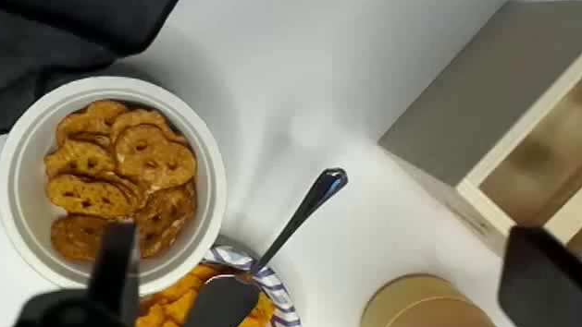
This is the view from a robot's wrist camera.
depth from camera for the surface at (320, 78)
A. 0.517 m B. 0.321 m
A. 0.517 m

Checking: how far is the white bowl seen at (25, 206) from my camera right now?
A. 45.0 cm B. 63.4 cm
A. 45.0 cm

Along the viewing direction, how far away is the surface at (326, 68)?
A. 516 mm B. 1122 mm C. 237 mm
A. 516 mm

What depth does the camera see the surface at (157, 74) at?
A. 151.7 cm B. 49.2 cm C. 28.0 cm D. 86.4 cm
B. 49.2 cm

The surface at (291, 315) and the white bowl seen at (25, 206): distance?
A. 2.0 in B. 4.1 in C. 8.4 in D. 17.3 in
C. 8.4 in

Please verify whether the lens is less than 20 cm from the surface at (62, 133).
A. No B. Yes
A. No

